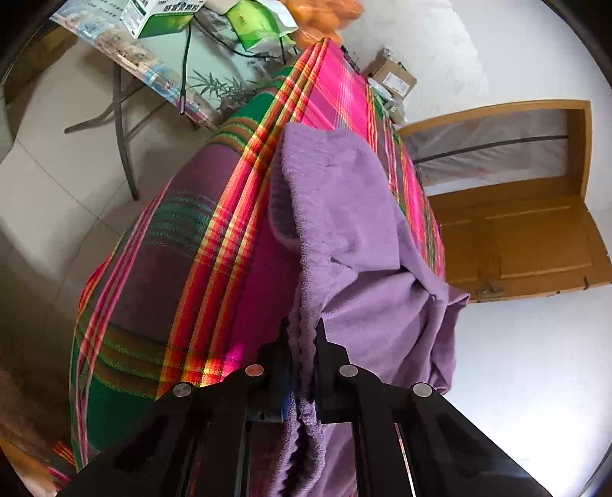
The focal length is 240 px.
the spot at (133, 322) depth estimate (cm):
8
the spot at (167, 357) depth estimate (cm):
8
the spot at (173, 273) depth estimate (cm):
9
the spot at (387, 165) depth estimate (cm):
33
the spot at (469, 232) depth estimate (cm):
141
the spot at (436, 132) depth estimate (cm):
132
